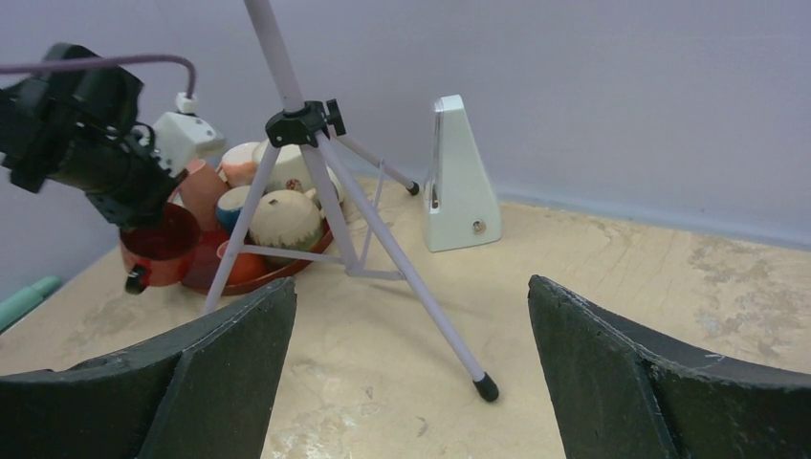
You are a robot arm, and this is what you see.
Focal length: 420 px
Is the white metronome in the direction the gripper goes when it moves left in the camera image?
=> no
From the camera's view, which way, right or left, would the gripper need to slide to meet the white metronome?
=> right
